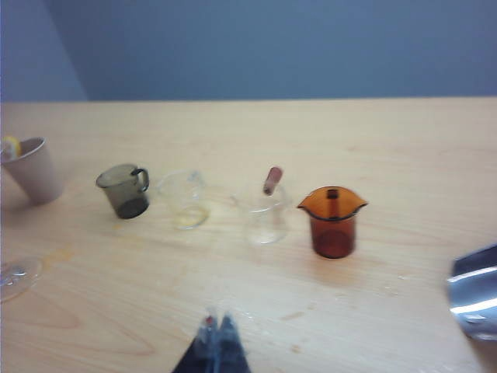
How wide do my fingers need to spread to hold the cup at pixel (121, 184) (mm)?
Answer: 65 mm
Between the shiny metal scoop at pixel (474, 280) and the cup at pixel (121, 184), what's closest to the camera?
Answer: the shiny metal scoop
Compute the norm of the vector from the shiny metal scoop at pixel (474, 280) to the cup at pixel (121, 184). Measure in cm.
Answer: 42.9 cm
